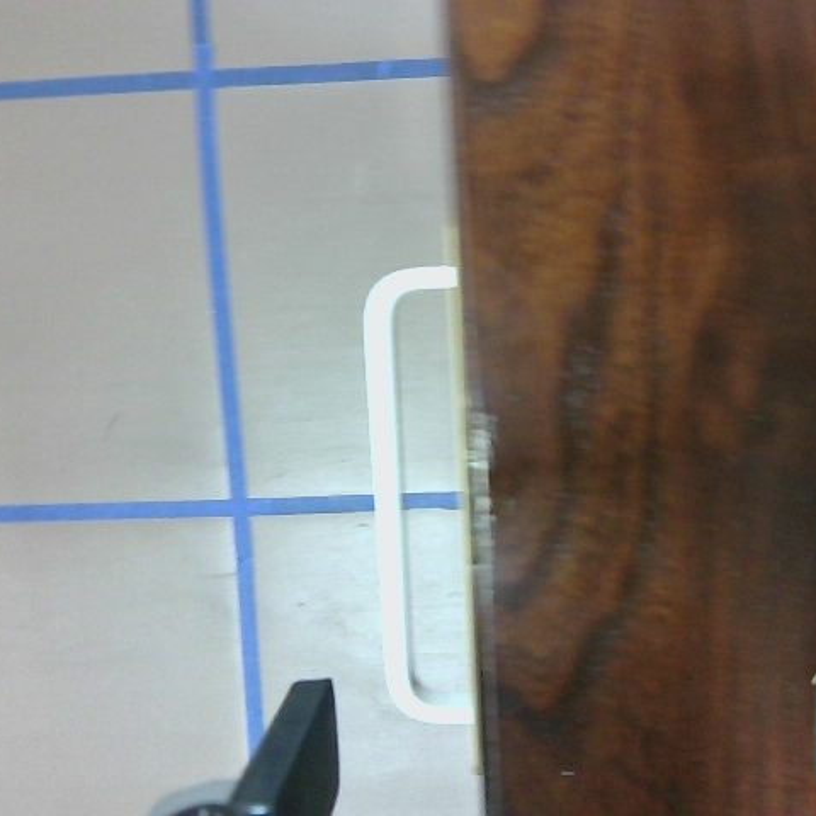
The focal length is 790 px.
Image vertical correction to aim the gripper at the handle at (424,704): down
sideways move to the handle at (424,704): left: 6.4 centimetres
